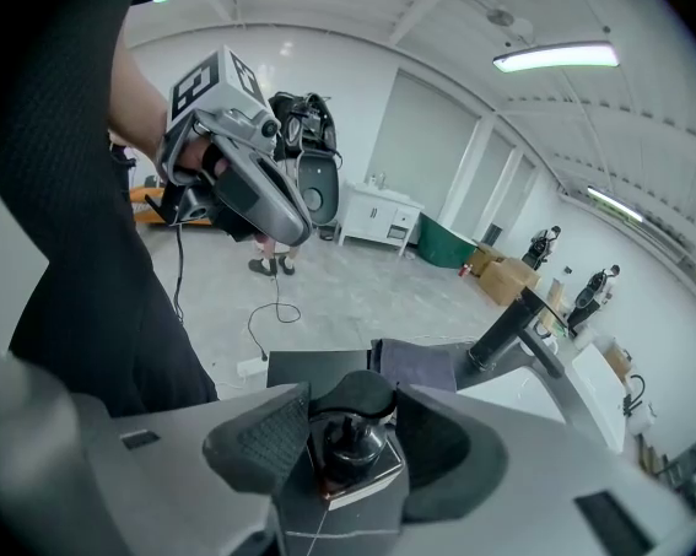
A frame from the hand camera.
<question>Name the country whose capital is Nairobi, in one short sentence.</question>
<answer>Nairobi is the capital of Kenya.</answer>
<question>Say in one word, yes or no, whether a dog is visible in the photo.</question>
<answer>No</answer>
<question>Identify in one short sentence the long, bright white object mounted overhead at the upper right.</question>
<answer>It is a ceiling light.</answer>
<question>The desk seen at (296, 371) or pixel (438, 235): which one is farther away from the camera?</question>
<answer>pixel (438, 235)</answer>
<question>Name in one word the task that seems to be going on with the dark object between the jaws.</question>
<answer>Grasping</answer>
